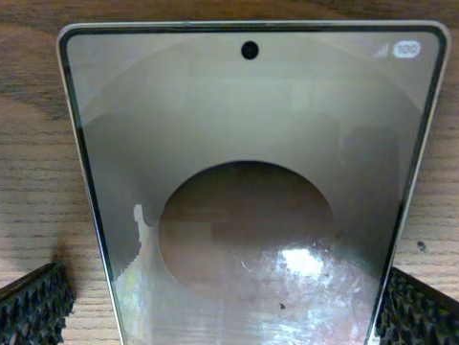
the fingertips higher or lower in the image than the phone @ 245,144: Lower
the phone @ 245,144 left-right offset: Right: 0.5 cm
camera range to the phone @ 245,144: 7.5 cm
